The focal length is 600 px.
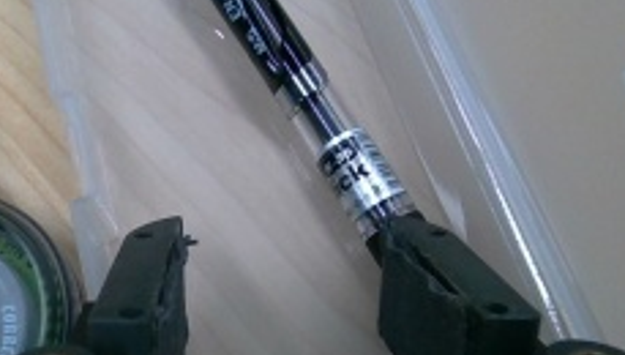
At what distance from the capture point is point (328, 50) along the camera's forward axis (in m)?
0.140

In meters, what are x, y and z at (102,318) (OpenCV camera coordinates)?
(-0.024, 0.016, 0.065)

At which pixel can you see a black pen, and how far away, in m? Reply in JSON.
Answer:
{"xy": [285, 64], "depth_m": 0.121}

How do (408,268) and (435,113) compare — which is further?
(435,113)

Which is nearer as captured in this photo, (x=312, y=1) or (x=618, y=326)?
(x=618, y=326)

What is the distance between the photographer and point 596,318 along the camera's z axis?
0.121 m

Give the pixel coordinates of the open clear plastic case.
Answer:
(135, 69)

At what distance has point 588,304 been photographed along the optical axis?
0.401ft

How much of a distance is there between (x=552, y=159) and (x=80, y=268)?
0.102 metres

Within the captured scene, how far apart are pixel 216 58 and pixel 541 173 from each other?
7.5 cm

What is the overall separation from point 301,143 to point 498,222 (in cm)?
4.4

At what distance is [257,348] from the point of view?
110 mm

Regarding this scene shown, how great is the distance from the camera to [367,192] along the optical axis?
0.322 ft

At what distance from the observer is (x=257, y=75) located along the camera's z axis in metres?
0.136

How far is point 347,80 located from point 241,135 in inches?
1.09

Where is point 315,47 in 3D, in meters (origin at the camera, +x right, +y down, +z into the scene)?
(0.000, -0.030, 0.140)

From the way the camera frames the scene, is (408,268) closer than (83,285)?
Yes

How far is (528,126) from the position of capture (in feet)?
0.452

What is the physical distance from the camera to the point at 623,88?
145 millimetres
